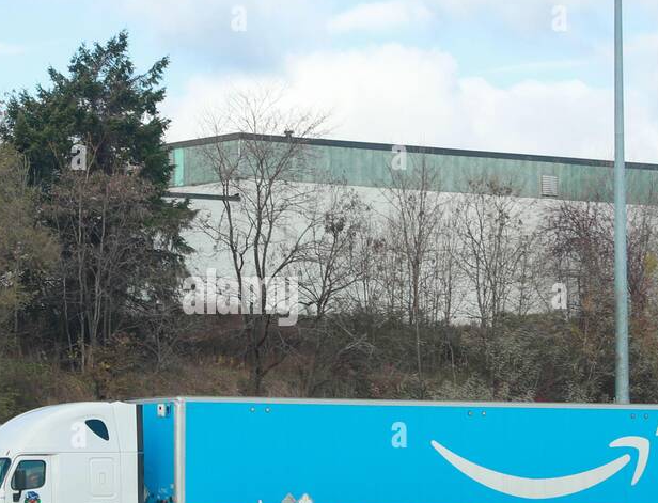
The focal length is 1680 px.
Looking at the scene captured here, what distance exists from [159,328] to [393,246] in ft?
33.2

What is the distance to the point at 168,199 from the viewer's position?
6020cm

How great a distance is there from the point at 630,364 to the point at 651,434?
71.0 feet

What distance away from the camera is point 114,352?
5535 cm

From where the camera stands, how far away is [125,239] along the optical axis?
55.6 metres

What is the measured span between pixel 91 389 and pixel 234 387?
551cm

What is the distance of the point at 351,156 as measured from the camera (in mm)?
67717

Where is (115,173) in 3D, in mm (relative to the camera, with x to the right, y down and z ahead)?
(-7123, -2611, 55971)

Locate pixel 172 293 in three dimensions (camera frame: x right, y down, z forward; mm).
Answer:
(-5303, 1405, 56654)

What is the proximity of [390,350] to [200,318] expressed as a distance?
22.7ft

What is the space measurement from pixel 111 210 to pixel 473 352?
569 inches

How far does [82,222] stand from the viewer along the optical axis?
55383mm

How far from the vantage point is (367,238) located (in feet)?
200

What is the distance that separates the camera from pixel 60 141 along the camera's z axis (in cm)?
5662

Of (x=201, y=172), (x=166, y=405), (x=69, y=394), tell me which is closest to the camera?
(x=166, y=405)

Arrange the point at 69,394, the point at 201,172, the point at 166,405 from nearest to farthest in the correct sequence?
the point at 166,405 < the point at 69,394 < the point at 201,172

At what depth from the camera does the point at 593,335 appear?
60.3 meters

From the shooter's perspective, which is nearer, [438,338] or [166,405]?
[166,405]

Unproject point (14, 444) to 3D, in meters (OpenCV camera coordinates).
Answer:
(-5.89, 3.61, 31.01)

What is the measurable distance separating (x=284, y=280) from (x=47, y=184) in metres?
9.06

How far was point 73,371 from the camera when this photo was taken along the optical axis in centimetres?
5670
